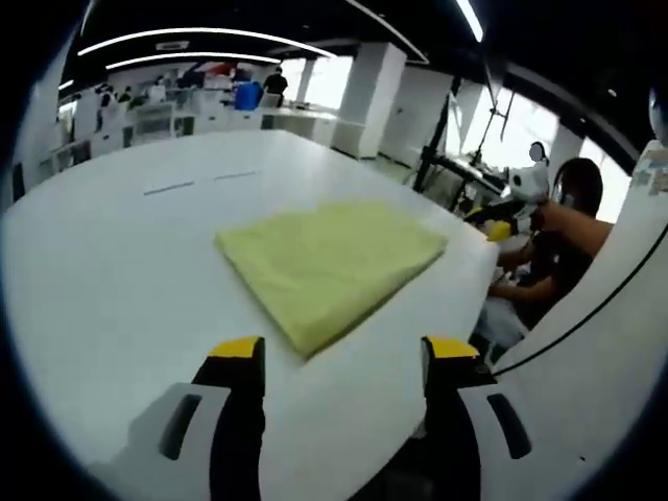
Depth to the yellow garment located at column 332, row 266, please. Give it in inches. Answer: 11.9
In this image, is the spot at pixel column 366, row 384 over 20 inches away from the camera? Return a boolean. Answer: False
Work out how far the spot at pixel column 399, row 331 is from the camera's viewpoint. Give it in inches. Answer: 9.5
Please tell me the depth of the spot at pixel column 521, row 308 as seen from the camera. Give it in inches. Answer: 22.9
Give the depth of the spot at pixel column 478, row 101 relative to the camera. Give it in inches. Answer: 116.9
